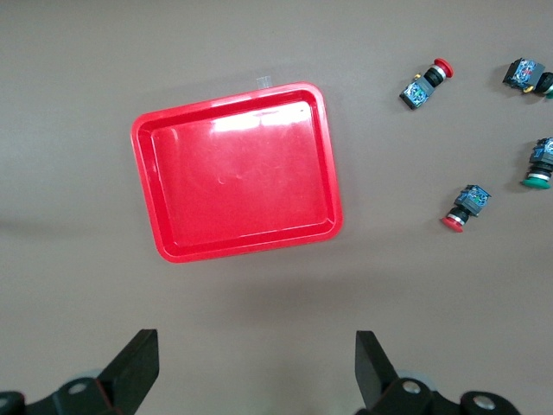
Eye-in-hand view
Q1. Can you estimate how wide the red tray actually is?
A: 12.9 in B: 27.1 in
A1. A

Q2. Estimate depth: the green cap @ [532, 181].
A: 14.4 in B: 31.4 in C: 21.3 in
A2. C

